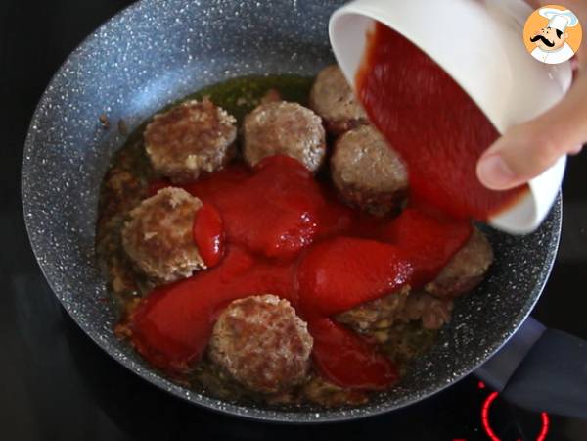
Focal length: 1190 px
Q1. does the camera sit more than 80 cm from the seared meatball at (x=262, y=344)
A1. no

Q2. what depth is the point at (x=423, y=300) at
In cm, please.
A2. 60.6 cm, roughly.

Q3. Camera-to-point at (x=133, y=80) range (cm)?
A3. Its depth is about 65.8 cm.

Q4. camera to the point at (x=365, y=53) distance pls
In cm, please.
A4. 54.1 cm, roughly.

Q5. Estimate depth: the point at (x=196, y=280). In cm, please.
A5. It's about 58.4 cm away.

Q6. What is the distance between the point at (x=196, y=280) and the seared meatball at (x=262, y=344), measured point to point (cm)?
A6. I'd say 5.8 cm.

